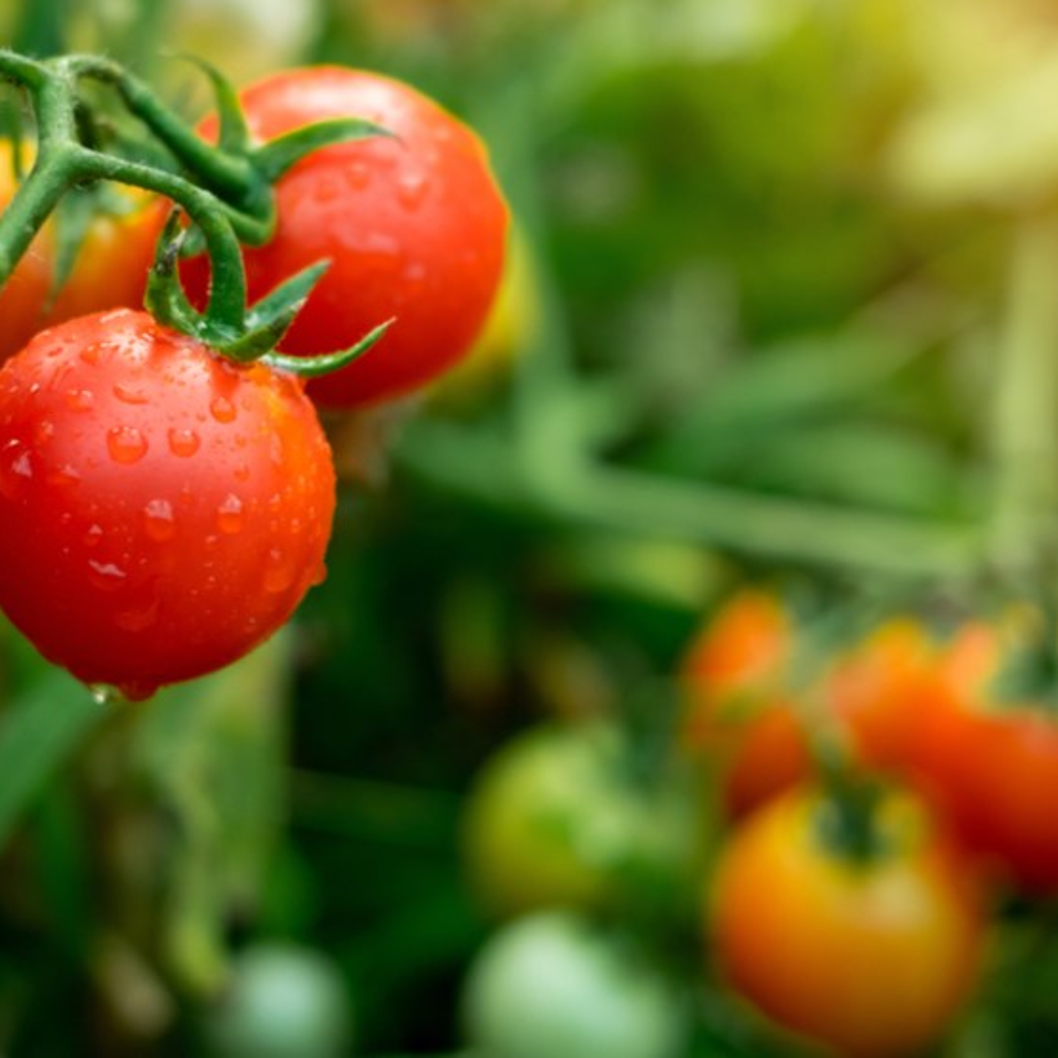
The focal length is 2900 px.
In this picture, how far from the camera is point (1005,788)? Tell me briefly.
It's 386 mm away.
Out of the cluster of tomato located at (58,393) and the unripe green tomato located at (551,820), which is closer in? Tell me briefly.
The cluster of tomato, I think.
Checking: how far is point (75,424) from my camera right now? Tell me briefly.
The depth is 206 mm.
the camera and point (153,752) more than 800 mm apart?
nope
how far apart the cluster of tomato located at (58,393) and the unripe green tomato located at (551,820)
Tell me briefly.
Around 197 mm.
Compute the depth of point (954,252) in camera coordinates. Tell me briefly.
Point (954,252) sits about 512 mm away.
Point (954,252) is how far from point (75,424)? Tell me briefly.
Around 329 mm, point to point.
